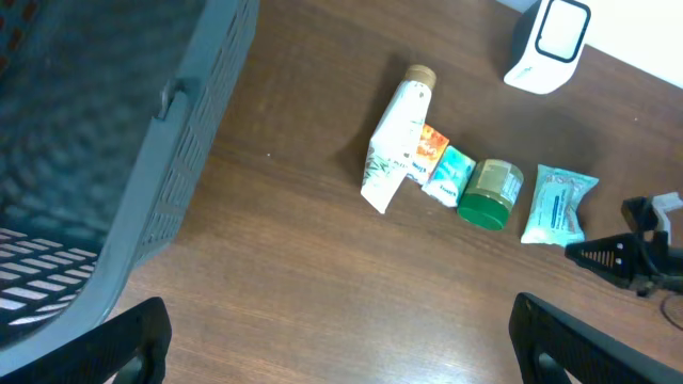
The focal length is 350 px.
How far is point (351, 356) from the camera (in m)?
0.460
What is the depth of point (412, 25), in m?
0.544
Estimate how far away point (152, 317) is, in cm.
8.8
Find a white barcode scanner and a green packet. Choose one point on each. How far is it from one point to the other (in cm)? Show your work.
White barcode scanner: at (551, 27), depth ≈ 50.6 cm
Green packet: at (562, 186), depth ≈ 54.7 cm
Gap across the image ≈ 23.8 cm
Depth gap = 54.7 − 50.6 = 4.1 cm
Distance = √(gap across the image² + depth gap²) = √(23.8² + 4.1²) = 24.2 cm
